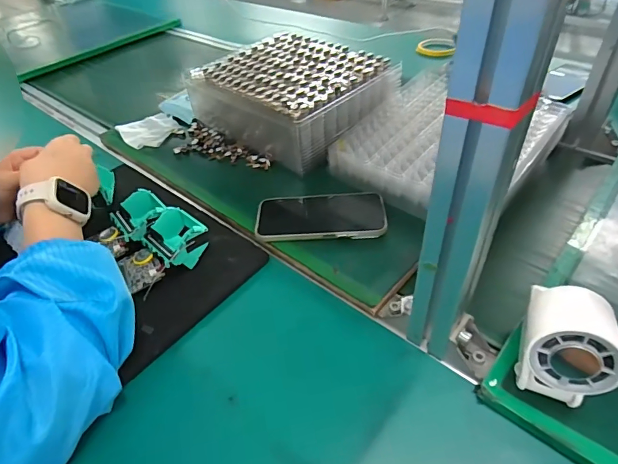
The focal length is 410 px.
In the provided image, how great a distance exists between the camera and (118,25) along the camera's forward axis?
81.06 inches

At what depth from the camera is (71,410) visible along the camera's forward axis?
0.334 metres

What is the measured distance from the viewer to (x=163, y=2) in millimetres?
2040

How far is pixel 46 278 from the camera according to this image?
0.360 meters

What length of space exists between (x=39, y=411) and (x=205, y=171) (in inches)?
15.87

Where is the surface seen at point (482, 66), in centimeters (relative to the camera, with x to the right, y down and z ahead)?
(9.1, -8.6, 21.4)

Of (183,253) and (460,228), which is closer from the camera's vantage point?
(460,228)

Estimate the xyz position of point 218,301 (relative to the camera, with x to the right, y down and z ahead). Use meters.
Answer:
(-0.103, 0.080, 0.469)

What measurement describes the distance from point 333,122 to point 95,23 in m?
1.945

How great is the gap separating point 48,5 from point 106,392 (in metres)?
2.154

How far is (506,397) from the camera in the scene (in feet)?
1.143

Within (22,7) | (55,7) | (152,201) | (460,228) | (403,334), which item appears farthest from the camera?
(22,7)

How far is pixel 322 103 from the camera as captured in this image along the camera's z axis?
0.569 meters

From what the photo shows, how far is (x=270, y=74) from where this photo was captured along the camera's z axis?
0.637 m

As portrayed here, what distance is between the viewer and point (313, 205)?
2.103ft

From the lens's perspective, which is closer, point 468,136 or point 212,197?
point 468,136

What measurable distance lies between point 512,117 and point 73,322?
0.368m

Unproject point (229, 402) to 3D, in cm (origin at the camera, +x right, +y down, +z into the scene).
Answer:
(-7.4, 15.9, 38.4)

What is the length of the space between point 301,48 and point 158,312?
0.504 meters

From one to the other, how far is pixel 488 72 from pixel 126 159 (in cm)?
64.4

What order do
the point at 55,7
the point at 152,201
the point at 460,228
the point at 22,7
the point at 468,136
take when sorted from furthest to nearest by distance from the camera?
1. the point at 22,7
2. the point at 55,7
3. the point at 152,201
4. the point at 460,228
5. the point at 468,136

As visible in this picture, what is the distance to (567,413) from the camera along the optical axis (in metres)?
0.337

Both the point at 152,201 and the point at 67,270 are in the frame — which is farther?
the point at 152,201
